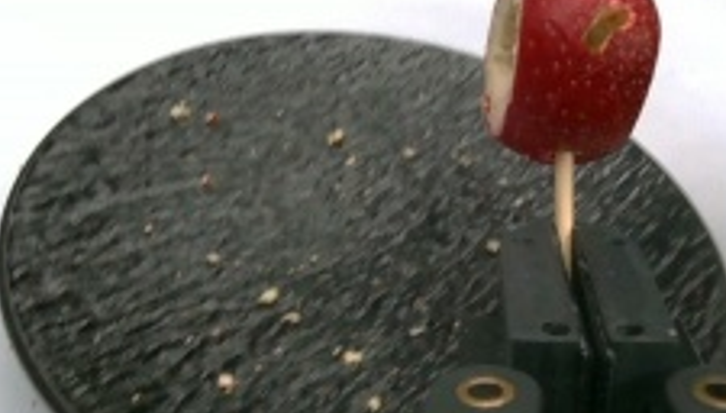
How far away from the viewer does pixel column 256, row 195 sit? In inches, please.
About 9.0 in
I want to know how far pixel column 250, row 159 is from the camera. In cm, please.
About 23.8 cm
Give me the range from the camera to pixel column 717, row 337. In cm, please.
About 19.0 cm
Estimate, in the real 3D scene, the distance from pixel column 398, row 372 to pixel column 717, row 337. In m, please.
About 0.095 m
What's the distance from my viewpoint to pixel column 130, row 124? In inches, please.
About 9.1 in
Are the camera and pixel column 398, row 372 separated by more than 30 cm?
Nope
